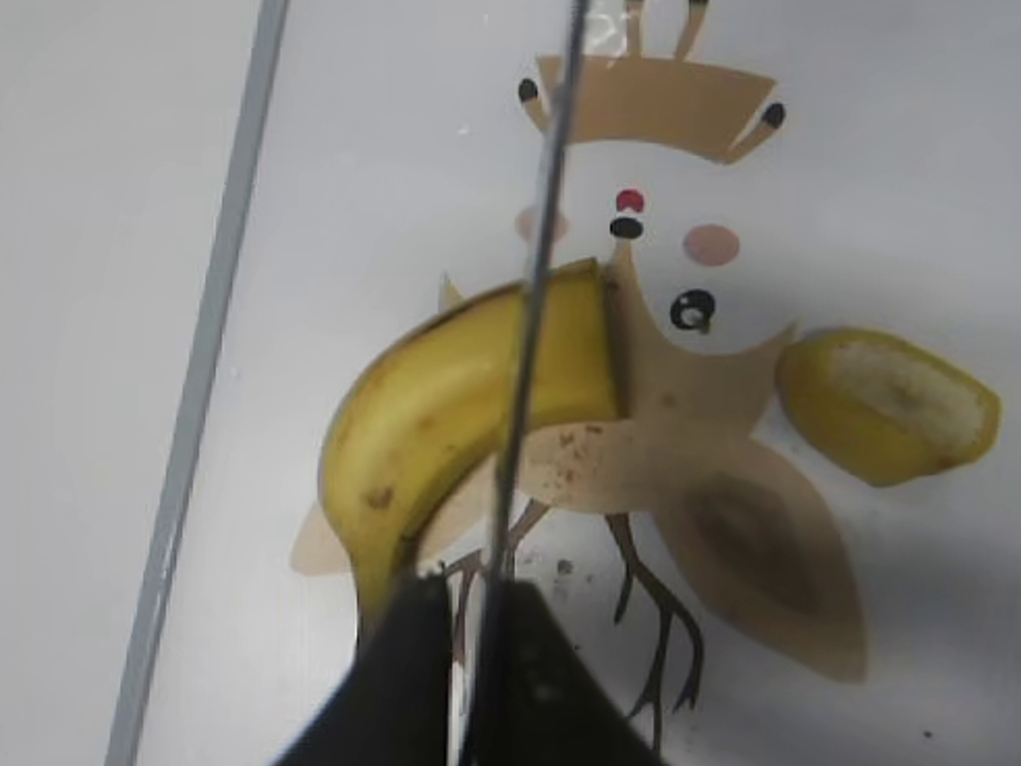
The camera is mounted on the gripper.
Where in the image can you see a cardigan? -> I don't see the cardigan anywhere in the frame.
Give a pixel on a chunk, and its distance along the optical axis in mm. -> column 889, row 403, 225 mm
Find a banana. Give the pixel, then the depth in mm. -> column 443, row 407, 234 mm
